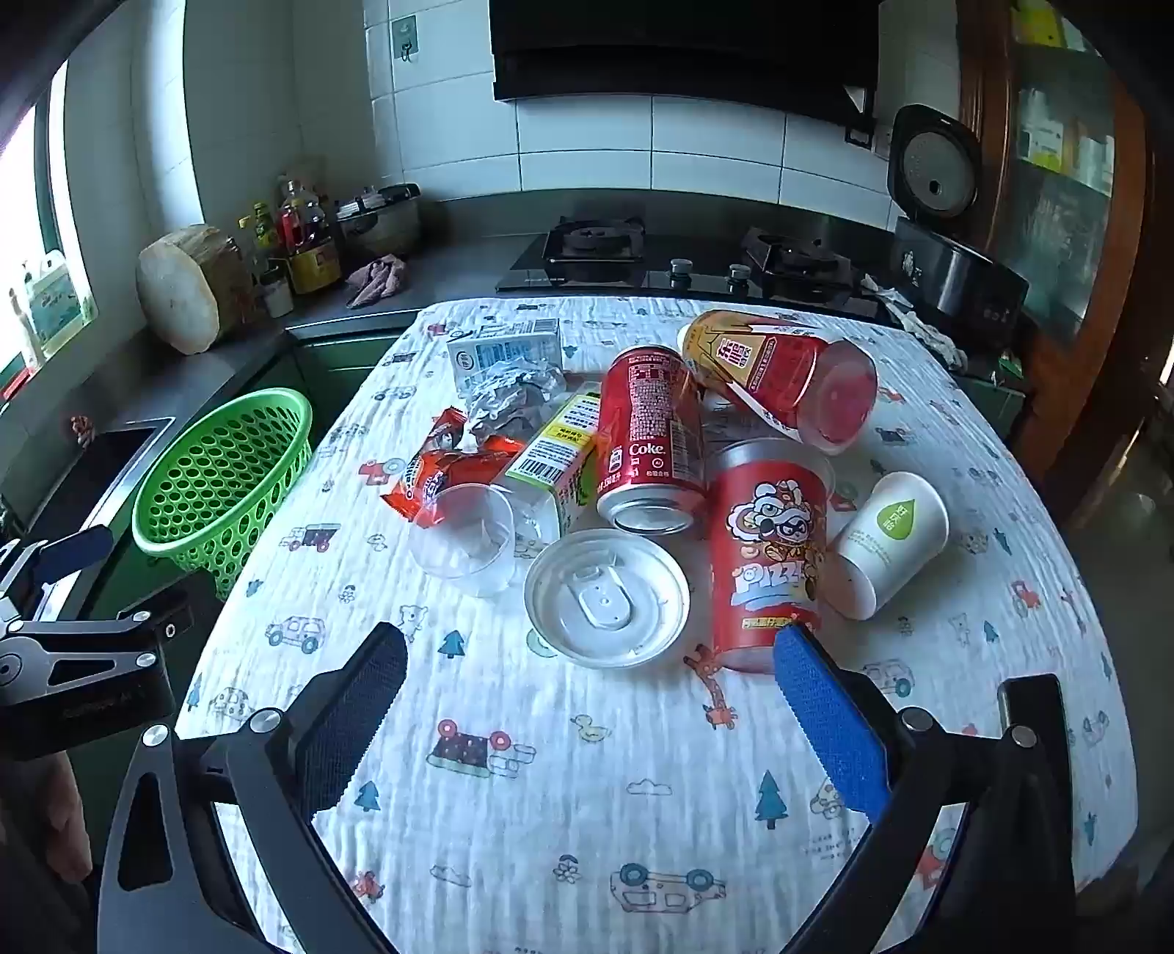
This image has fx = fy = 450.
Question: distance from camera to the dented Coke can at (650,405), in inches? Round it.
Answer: 10 in

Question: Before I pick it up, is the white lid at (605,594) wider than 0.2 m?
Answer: no

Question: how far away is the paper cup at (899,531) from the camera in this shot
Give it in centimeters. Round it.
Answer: 22 cm

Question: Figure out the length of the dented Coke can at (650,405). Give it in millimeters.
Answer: 118 mm

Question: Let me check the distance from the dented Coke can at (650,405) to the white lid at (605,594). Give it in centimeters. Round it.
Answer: 11 cm

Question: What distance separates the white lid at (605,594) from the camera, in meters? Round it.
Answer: 0.26 m

